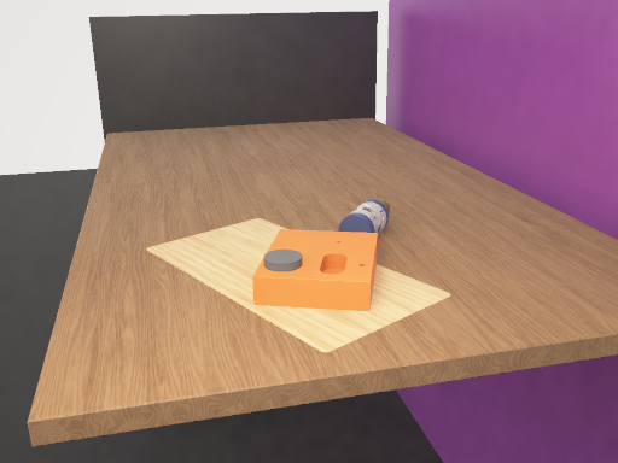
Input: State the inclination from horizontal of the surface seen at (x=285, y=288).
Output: 90 deg
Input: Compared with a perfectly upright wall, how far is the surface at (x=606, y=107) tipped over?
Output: 0 deg
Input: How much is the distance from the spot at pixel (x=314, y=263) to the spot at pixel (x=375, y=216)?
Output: 19cm
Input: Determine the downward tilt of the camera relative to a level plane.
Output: 20 deg
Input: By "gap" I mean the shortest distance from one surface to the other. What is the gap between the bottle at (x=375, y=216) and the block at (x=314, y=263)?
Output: 3cm
